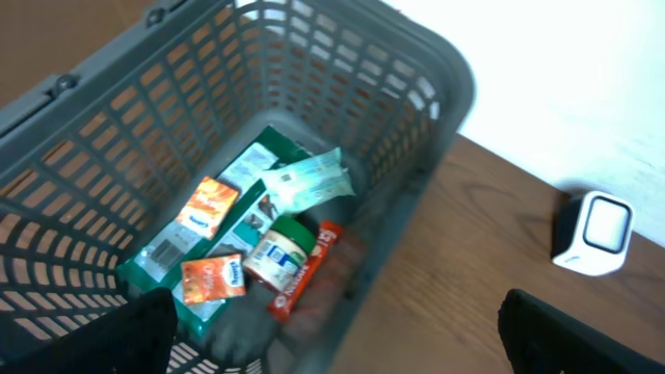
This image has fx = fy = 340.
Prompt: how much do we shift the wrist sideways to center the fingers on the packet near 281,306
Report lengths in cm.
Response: 7.2 left

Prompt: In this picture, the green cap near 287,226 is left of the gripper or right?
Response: left

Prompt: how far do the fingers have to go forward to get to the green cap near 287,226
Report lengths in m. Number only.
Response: 0.302

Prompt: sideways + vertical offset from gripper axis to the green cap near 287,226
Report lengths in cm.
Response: 6.2 left / 16.8 down

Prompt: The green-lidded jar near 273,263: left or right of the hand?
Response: left

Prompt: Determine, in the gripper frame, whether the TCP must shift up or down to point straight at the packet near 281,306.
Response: down

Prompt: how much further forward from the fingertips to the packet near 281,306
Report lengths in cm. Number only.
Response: 26.2

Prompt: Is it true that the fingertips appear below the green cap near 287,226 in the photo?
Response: yes

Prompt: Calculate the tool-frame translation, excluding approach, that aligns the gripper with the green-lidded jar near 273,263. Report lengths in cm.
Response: 7.6 left / 19.6 down

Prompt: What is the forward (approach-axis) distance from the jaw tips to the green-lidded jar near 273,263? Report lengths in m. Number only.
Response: 0.263

